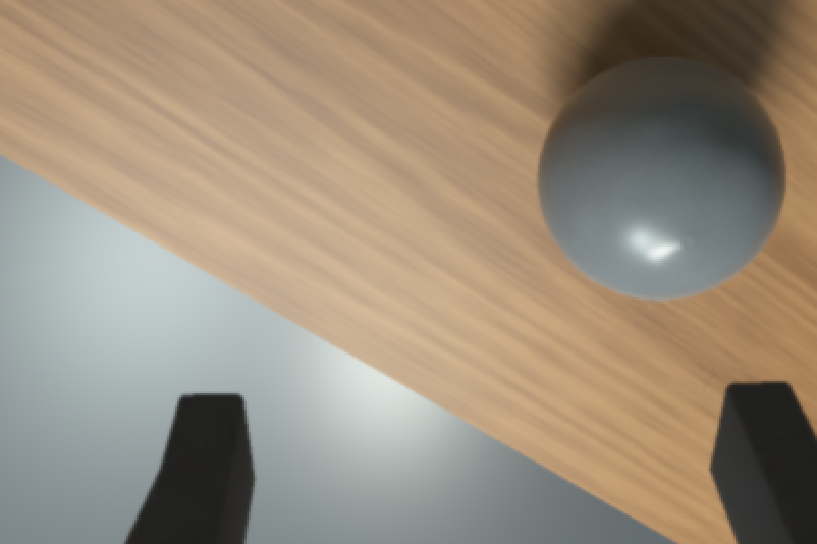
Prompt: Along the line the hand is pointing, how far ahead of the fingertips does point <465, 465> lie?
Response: 136 millimetres

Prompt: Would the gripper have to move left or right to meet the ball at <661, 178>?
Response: right

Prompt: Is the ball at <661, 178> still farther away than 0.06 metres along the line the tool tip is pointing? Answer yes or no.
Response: yes

